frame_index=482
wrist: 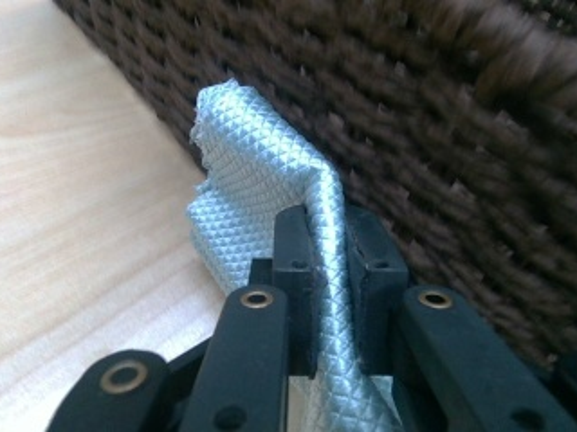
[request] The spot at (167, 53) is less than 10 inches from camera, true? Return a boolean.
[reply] true
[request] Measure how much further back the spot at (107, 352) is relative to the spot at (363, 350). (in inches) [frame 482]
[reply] Relative to the camera, the spot at (107, 352) is deeper than the spot at (363, 350) by 2.5 inches.
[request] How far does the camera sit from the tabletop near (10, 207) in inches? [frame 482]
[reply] Relative to the camera, the tabletop near (10, 207) sits at a depth of 6.6 inches.
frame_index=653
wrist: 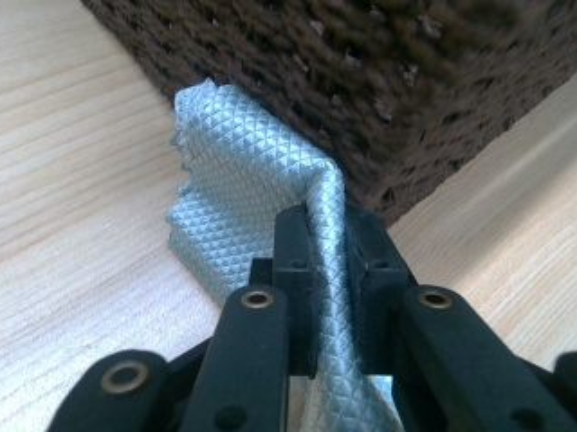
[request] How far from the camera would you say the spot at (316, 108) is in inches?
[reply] The spot at (316, 108) is at a depth of 4.1 inches.
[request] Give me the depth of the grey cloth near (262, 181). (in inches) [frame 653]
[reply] Looking through the camera, the grey cloth near (262, 181) is about 4.1 inches away.
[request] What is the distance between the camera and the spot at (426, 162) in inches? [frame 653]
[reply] Relative to the camera, the spot at (426, 162) sits at a depth of 4.7 inches.
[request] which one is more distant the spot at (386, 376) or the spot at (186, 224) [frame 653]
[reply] Between the spot at (386, 376) and the spot at (186, 224), the one lying at greater depth is the spot at (186, 224).
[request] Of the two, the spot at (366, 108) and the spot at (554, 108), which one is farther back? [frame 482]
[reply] For the spot at (366, 108) versus the spot at (554, 108), the deeper object is the spot at (366, 108).
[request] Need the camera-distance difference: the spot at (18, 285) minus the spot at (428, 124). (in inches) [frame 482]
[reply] The depth of the spot at (18, 285) minus the depth of the spot at (428, 124) comes out to 2.3 inches.
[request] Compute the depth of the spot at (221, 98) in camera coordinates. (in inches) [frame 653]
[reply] The range from the camera to the spot at (221, 98) is 4.2 inches.
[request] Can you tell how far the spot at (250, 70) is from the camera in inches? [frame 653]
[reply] The spot at (250, 70) appears at a camera distance of 4.4 inches.
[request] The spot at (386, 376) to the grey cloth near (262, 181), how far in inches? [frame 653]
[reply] A string stretched from the spot at (386, 376) to the grey cloth near (262, 181) would measure 2.2 inches.
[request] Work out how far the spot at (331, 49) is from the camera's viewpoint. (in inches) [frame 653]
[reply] The camera sees the spot at (331, 49) at a depth of 3.5 inches.
